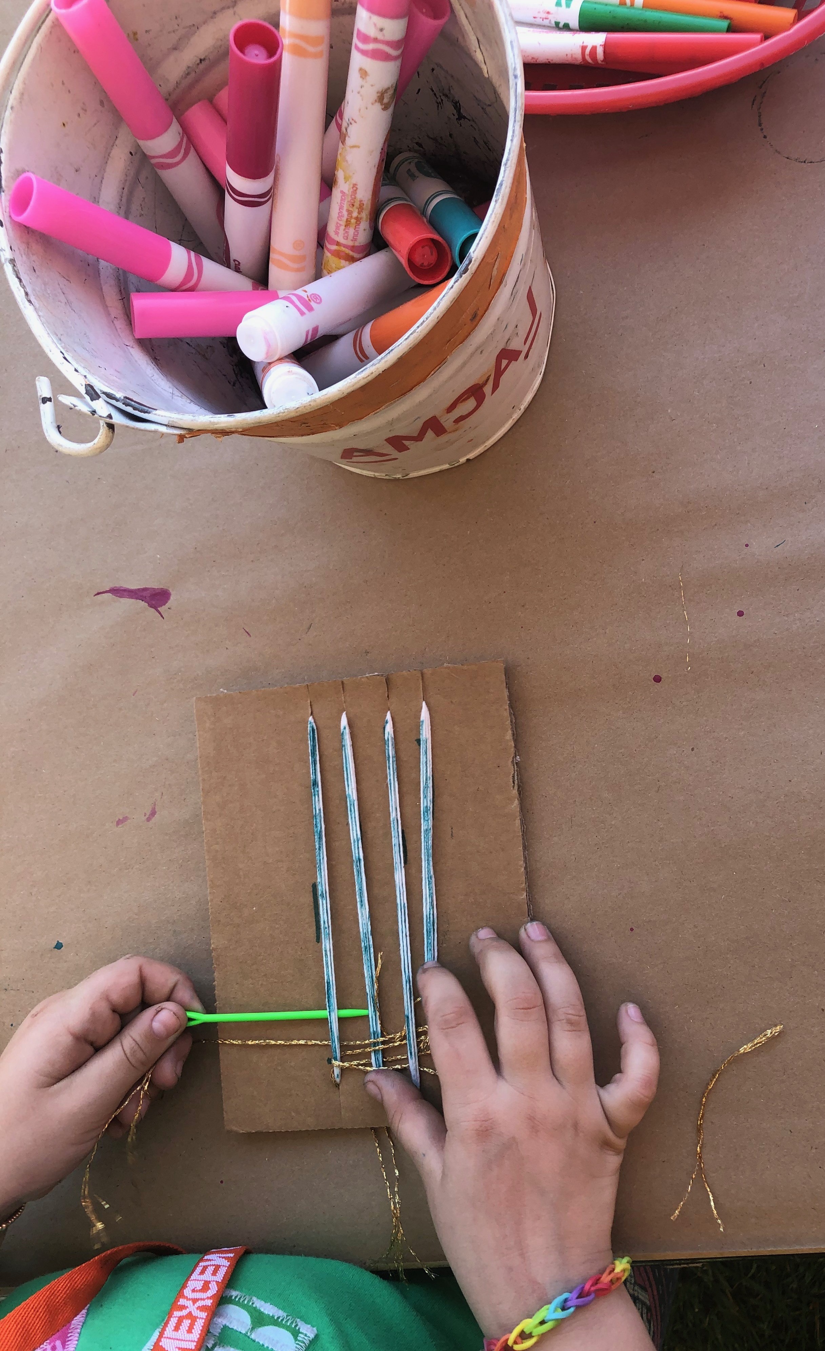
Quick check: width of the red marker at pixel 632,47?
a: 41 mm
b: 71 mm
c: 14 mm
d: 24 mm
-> c
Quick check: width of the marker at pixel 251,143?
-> 14 mm
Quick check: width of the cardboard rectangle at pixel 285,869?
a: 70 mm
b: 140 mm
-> b
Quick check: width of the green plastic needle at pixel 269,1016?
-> 3 mm
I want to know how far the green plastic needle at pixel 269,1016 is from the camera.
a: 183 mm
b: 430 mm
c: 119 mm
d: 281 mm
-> b
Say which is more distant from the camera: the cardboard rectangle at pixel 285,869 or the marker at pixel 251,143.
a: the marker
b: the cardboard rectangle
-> b
